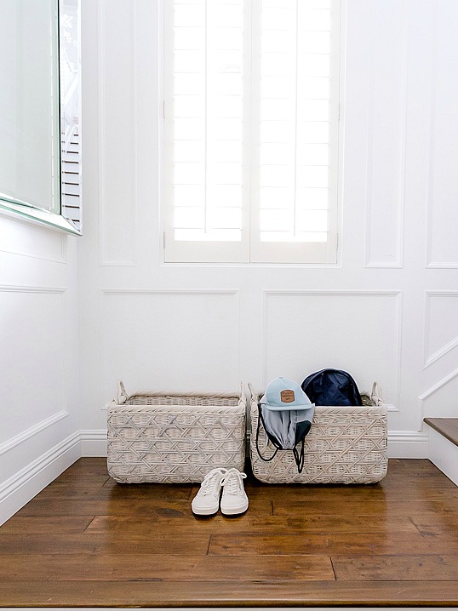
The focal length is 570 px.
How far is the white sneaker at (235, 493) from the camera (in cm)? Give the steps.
Edges: (234, 469), (234, 516)
Actual span across the line of sight ~ 15.8 cm
Span in pixels = 516 - 469 = 47 px
Distance = focal length * actual span / span in pixels = 570 * 15.8 / 47 = 191.6 cm
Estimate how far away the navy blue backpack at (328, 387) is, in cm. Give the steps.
Edges: (301, 388), (358, 388)
Actual span across the line of sight ~ 23.6 cm
Span in pixels = 358 - 301 = 57 px
Distance = focal length * actual span / span in pixels = 570 * 23.6 / 57 = 236.0 cm
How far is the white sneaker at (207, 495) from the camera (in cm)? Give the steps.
Edges: (213, 469), (202, 517)
Actual span across the line of sight ~ 16.1 cm
Span in pixels = sqrt((213 - 202)**2 + (517 - 469)**2) = 49 px
Distance = focal length * actual span / span in pixels = 570 * 16.1 / 49 = 187.3 cm
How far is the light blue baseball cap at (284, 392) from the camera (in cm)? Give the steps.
Edges: (262, 403), (311, 403)
Actual span across the line of sight ~ 17.6 cm
Span in pixels = 311 - 262 = 49 px
Distance = focal length * actual span / span in pixels = 570 * 17.6 / 49 = 204.7 cm
